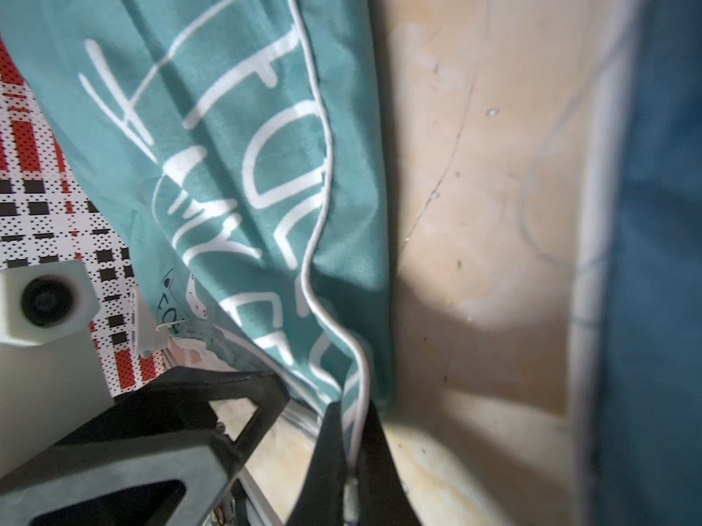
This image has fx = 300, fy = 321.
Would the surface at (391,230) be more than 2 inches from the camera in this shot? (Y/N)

Y

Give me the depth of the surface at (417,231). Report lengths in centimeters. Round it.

Close to 9 centimeters.

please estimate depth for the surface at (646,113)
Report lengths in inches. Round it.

It's 2 inches away.

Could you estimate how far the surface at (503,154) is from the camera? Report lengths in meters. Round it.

Roughly 0.07 meters.

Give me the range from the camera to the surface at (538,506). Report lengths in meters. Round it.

Roughly 0.07 meters from the viewpoint.

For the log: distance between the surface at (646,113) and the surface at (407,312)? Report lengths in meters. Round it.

About 0.07 meters, straight-line.

